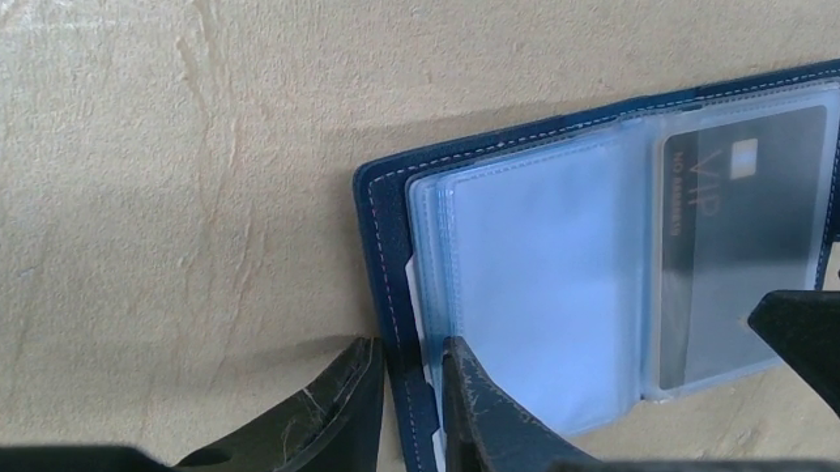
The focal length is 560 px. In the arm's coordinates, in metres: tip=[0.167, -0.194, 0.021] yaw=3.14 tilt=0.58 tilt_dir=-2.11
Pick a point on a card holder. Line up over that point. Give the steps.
Card holder: pixel (568, 249)
Spot straight below the gripper: (409, 345)
Error right in the picture ≈ 0.045 m
Error up in the picture ≈ 0.023 m
Picture right, in the arm's axes = (cos(yaw), sin(yaw)) = (cos(3.14), sin(3.14)) = (-1.000, 0.002)
Picture up, in the arm's axes = (-sin(yaw), cos(yaw)) = (-0.002, -1.000)
Move = error right × picture right + error up × picture up = 0.045 × (-1.000, 0.002) + 0.023 × (-0.002, -1.000) = (-0.045, -0.023) m
Target = tip + move = (0.167, -0.194) + (-0.045, -0.023) = (0.122, -0.217) m
Length of the move = √((-0.045)² + (-0.023)²) = 0.051 m
Lined up already (within 0.02 m)? 0.051 ≥ 0.02, so no
